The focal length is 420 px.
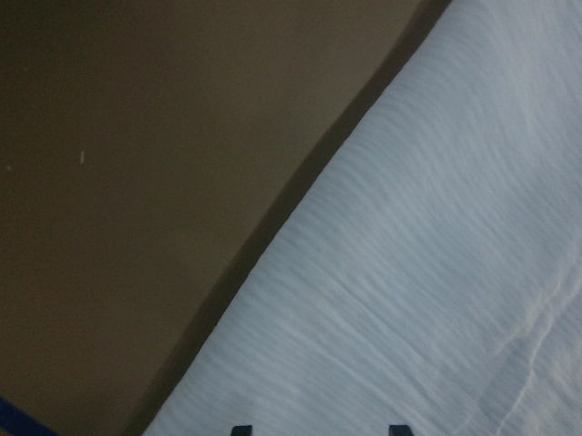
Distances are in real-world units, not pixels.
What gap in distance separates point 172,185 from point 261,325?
0.240ft

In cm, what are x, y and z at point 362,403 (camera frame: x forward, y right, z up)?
(21.0, 3.5, -9.1)

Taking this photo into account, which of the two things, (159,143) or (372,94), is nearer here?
(159,143)

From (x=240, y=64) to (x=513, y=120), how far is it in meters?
0.154

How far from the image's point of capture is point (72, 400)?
0.181m

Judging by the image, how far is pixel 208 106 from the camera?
18.9 centimetres

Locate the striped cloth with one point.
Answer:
(437,272)

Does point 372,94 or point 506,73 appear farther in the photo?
point 506,73

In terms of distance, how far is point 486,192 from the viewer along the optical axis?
0.764ft

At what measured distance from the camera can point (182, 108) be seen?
0.185 m

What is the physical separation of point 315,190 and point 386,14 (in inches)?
3.81

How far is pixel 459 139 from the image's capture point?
0.737ft

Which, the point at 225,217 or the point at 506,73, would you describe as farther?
the point at 506,73

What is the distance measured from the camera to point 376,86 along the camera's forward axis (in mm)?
213

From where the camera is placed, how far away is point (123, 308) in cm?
18.5

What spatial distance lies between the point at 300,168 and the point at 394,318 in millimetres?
89

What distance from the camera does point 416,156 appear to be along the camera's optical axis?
0.709ft

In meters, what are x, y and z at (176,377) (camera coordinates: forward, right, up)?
(0.194, -0.053, -0.072)
